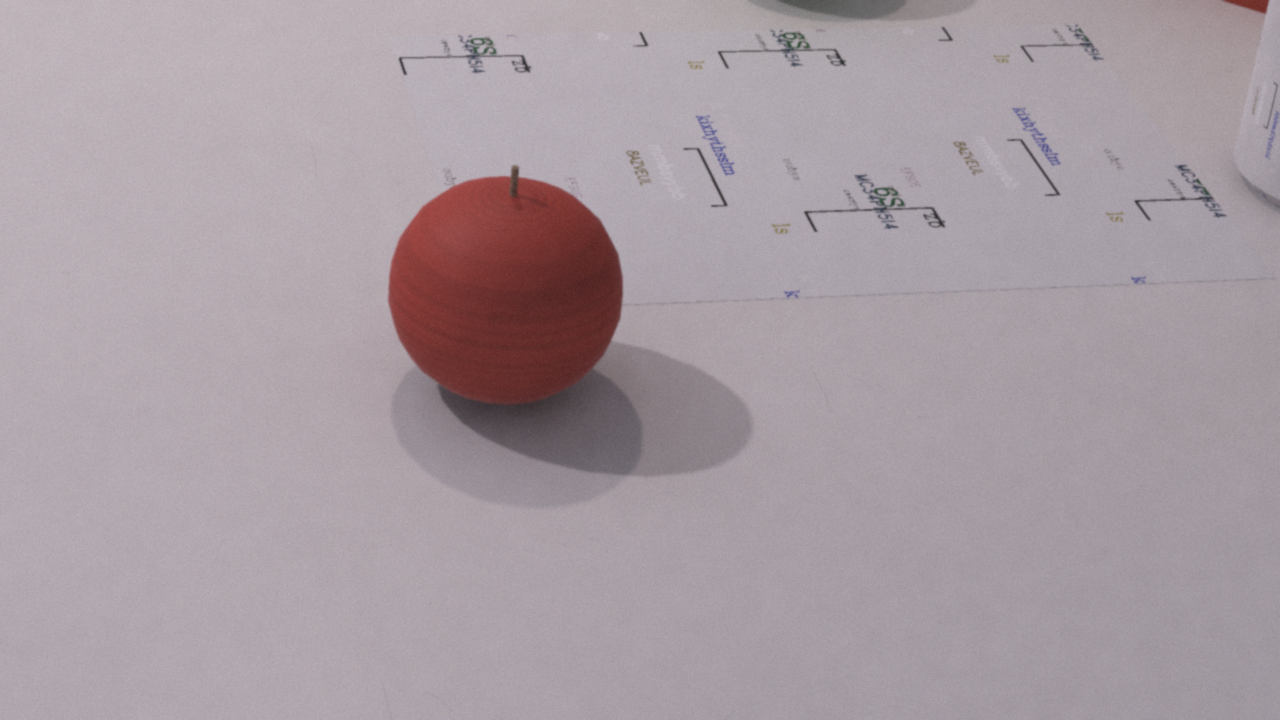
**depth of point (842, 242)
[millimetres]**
1024 millimetres

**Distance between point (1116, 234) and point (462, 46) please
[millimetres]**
274 millimetres

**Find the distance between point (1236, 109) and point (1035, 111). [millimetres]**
87 millimetres

